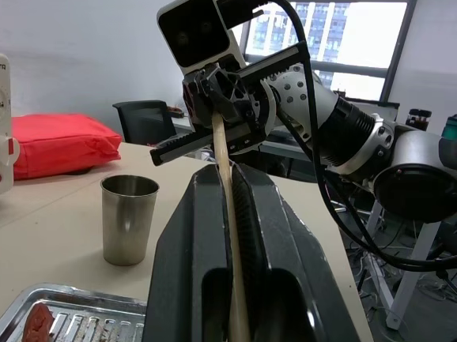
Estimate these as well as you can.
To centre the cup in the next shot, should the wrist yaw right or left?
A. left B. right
A.
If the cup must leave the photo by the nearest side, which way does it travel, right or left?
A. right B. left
B.
